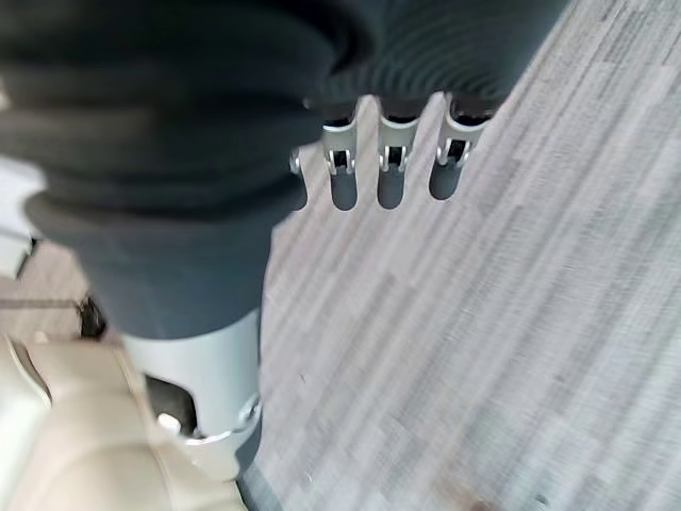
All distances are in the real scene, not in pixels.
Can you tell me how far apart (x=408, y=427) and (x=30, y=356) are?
97.8cm

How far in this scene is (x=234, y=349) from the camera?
68mm

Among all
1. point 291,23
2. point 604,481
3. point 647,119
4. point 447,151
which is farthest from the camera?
point 647,119

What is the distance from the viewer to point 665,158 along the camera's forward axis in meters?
0.56

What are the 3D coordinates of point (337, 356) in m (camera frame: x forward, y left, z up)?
(0.833, -0.034, -0.210)

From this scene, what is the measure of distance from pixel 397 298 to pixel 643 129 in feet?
1.76

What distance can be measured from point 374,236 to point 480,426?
476 mm

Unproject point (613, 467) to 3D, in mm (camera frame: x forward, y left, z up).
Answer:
(491, -426, -289)

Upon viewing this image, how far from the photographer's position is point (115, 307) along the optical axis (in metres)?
0.06

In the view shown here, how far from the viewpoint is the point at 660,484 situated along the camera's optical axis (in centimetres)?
45.5

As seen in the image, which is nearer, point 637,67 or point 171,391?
point 171,391

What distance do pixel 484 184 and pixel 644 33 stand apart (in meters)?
0.39

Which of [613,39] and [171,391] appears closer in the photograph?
[171,391]

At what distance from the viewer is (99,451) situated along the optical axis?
2.445ft

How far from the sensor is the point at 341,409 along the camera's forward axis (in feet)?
2.58

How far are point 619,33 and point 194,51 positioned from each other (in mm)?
957

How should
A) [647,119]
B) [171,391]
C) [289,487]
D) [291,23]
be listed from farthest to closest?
1. [289,487]
2. [647,119]
3. [171,391]
4. [291,23]

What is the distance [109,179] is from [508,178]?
0.80 m

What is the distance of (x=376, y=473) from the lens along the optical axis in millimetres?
696

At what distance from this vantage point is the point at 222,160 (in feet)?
0.15

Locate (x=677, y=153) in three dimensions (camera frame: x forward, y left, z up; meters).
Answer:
(0.549, -0.585, 0.194)

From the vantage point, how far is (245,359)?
72 mm
